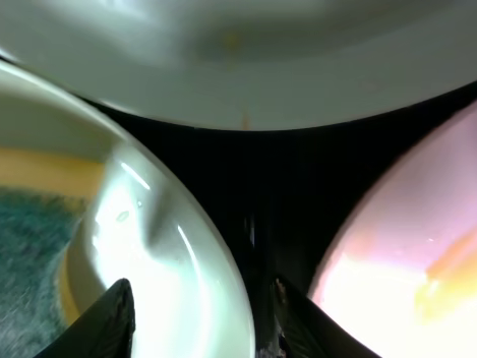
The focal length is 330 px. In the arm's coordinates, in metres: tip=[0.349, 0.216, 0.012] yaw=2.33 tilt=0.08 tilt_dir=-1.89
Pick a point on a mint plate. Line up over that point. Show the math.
Mint plate: at (175, 265)
Where the gripper would land: (192, 268)
Offset right in the image ~ -0.006 m
Offset up in the image ~ 0.000 m
Image right, in the arm's axes = (cos(yaw), sin(yaw)) = (cos(2.33), sin(2.33)) = (-0.688, 0.725)
Image up, in the arm's axes = (-sin(yaw), cos(yaw)) = (-0.725, -0.688)
Move = offset right * image right + offset up * image up = -0.006 * (-0.688, 0.725) + 0.000 * (-0.725, -0.688) = (0.004, -0.004) m
Target = tip + move = (0.349, 0.216) + (0.004, -0.004) = (0.353, 0.212) m
Distance to move = sqrt(0.004**2 + (-0.004)**2) = 0.006 m
Lined up already (within 0.02 m)? 0.006 < 0.02, so yes
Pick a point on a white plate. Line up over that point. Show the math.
White plate: at (418, 244)
Where the gripper would land: (192, 268)
Offset right in the image ~ 0.066 m
Offset up in the image ~ 0.016 m
Image right, in the arm's axes = (cos(yaw), sin(yaw)) = (cos(2.33), sin(2.33)) = (-0.688, 0.725)
Image up, in the arm's axes = (-sin(yaw), cos(yaw)) = (-0.725, -0.688)
Move = offset right * image right + offset up * image up = 0.066 * (-0.688, 0.725) + 0.016 * (-0.725, -0.688) = (-0.057, 0.037) m
Target = tip + move = (0.349, 0.216) + (-0.057, 0.037) = (0.292, 0.253) m
Distance to move = sqrt((-0.057)**2 + 0.037**2) = 0.068 m
Lined up already (within 0.02 m)? 0.068 >= 0.02, so no
